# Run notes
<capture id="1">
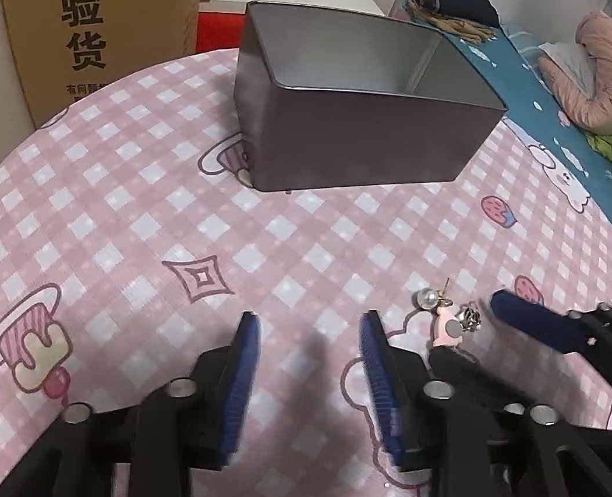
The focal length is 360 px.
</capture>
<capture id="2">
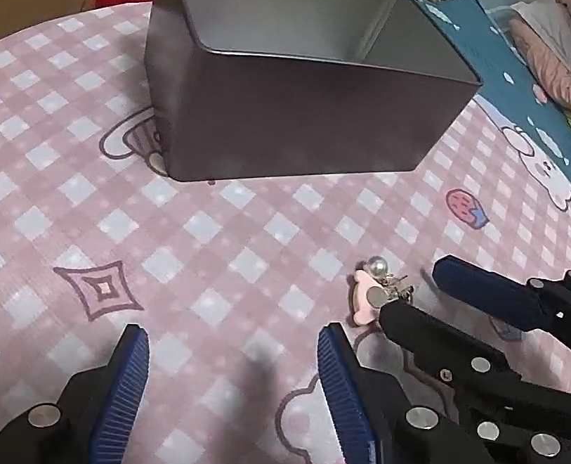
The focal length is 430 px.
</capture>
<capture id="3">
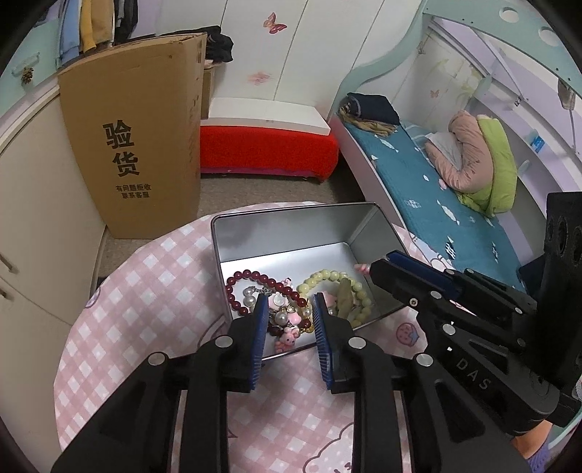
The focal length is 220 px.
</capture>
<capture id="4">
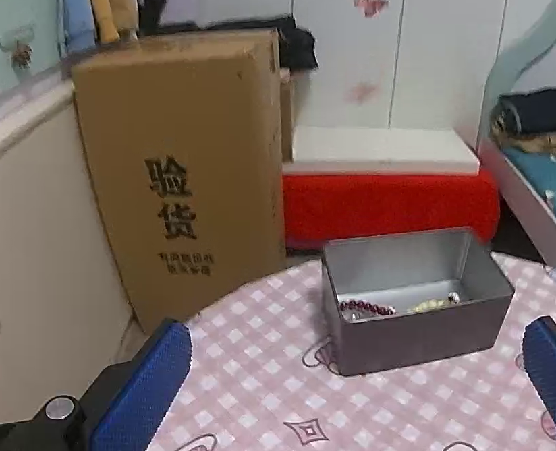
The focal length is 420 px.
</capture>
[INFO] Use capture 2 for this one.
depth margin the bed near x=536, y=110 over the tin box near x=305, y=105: 93.1 cm
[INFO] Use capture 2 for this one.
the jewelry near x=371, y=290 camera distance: 18.5 cm
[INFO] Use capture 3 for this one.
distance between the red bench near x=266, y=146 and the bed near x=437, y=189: 94.5 cm
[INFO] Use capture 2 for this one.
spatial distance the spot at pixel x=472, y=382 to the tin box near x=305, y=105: 11.6 cm
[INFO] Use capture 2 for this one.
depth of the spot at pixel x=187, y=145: 16.3 cm
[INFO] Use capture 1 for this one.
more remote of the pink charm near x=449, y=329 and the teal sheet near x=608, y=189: The teal sheet
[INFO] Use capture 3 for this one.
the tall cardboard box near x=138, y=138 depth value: 51.4 cm
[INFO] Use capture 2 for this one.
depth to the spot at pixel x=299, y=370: 15.6 cm
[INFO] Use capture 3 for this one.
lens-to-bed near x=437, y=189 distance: 101.7 cm
